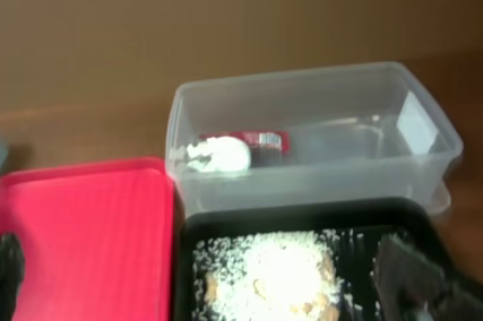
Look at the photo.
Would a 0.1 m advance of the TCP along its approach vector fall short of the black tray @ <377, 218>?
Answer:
Yes.
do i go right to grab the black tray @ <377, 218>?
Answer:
Yes.
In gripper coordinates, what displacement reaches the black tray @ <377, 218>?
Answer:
Right: 0.203 m, down: 0.210 m and forward: 0.263 m.
